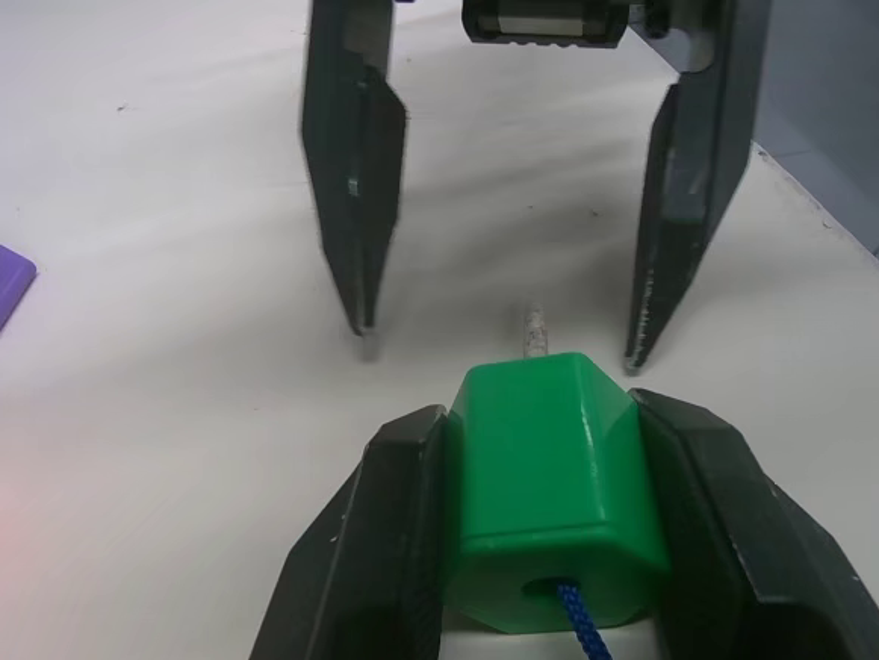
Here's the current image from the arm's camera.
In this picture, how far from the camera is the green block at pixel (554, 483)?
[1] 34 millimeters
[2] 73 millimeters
2
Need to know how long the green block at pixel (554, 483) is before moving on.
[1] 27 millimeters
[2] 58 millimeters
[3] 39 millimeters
3
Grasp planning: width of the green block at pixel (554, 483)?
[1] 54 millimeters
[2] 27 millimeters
2
